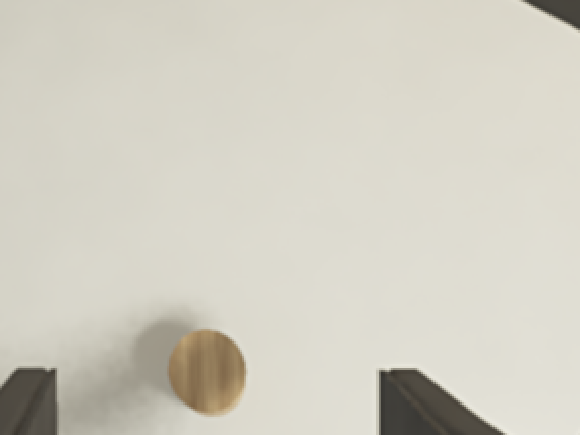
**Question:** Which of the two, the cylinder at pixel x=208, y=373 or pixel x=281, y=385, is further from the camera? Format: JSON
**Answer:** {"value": "pixel x=281, y=385"}

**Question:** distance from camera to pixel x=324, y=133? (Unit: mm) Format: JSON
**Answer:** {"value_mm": 305}

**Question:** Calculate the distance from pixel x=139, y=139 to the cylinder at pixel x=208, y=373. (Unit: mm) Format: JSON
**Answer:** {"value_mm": 125}

